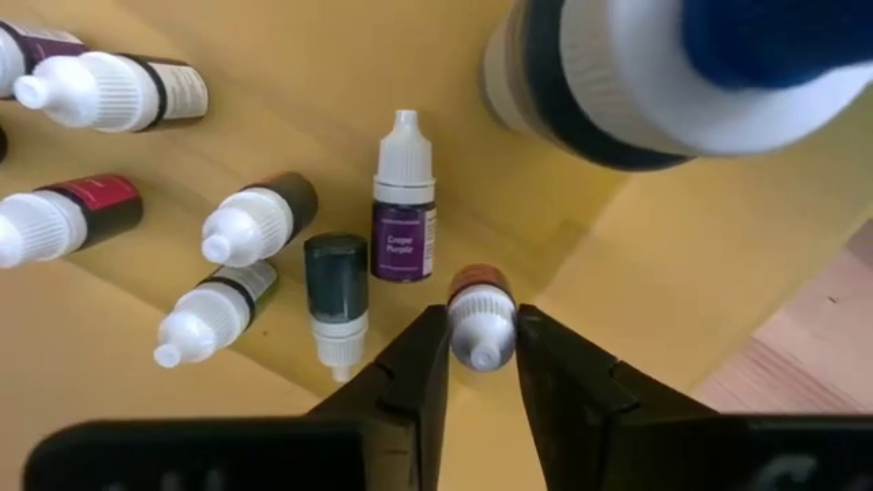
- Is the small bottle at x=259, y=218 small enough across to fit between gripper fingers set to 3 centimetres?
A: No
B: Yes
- B
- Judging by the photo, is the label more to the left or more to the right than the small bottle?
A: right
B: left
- A
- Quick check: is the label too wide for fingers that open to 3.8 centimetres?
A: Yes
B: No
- B
